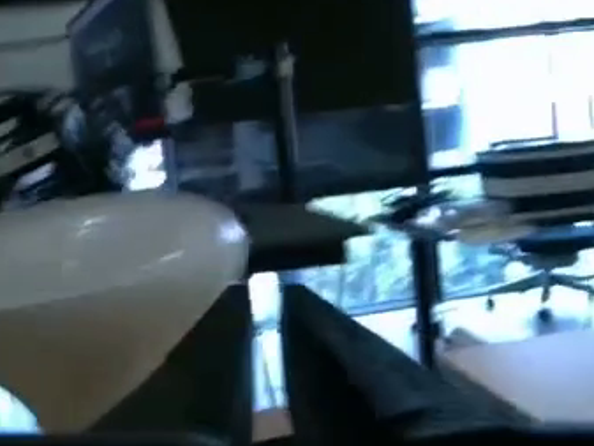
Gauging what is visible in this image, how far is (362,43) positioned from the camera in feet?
10.597

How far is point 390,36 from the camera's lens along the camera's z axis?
3.256m

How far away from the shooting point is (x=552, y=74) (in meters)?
3.440

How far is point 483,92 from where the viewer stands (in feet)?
11.122

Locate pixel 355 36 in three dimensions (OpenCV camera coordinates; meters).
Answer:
(0.311, -1.038, 3.218)

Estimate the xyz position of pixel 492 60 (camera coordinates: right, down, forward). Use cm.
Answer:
(108.5, -91.8, 337.9)

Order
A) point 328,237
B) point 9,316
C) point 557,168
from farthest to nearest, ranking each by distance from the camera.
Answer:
1. point 557,168
2. point 328,237
3. point 9,316

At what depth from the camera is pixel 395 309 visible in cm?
336.1

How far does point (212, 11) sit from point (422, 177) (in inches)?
58.85

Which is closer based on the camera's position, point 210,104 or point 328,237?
point 328,237

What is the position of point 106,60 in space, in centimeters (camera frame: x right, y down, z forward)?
(-38.8, -33.0, 111.2)

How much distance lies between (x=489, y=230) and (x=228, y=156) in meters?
1.403

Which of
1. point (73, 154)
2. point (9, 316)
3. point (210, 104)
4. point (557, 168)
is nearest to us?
point (9, 316)

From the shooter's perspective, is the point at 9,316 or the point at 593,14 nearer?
the point at 9,316

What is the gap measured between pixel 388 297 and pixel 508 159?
4.365ft

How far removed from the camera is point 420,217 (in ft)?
7.631

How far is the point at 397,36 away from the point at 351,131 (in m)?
0.583

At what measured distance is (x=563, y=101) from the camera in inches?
136.16

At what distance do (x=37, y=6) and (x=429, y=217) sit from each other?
2.168 m

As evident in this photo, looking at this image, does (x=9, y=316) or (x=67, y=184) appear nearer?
(x=9, y=316)

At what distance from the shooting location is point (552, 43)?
3.428 meters

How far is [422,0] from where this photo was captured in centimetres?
327.8

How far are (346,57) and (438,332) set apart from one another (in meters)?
1.595
